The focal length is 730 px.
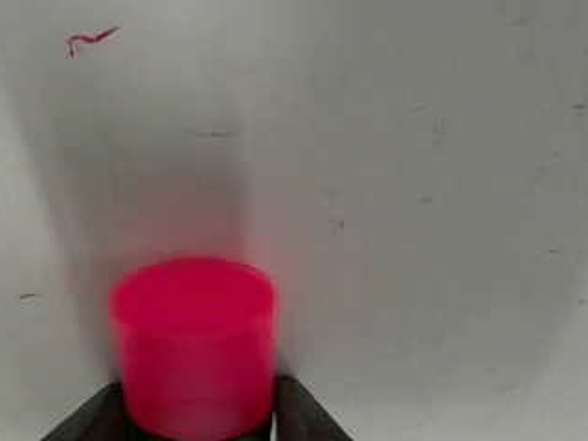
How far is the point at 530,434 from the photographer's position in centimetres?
16.8

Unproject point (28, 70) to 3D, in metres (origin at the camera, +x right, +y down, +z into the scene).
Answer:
(-0.035, -0.019, 0.094)

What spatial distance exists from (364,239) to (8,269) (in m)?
0.060

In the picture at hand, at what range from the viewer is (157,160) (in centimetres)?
10.6

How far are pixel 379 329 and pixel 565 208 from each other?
0.129 ft

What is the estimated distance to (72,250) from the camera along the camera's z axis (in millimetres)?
117

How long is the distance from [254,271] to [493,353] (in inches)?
2.13

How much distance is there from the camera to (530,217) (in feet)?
0.392

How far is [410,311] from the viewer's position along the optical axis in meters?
0.134

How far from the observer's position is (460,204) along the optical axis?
0.116m

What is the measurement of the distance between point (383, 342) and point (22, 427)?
0.082 metres

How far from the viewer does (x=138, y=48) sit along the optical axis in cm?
9.4

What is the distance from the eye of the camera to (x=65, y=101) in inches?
3.86

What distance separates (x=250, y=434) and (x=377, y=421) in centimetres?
3.8

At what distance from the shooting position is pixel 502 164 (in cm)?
11.1

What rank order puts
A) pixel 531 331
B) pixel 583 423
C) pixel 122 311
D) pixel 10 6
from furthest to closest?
1. pixel 583 423
2. pixel 531 331
3. pixel 122 311
4. pixel 10 6

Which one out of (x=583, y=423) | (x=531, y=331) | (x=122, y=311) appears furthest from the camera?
(x=583, y=423)

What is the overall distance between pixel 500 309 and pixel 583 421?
0.050 metres

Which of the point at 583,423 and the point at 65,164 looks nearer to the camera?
the point at 65,164

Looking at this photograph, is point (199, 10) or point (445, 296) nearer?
point (199, 10)

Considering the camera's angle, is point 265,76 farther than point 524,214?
No

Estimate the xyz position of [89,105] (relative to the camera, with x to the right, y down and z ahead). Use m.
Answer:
(-0.028, -0.015, 0.099)

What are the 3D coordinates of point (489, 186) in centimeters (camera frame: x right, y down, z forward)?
(2.9, -0.5, 11.5)
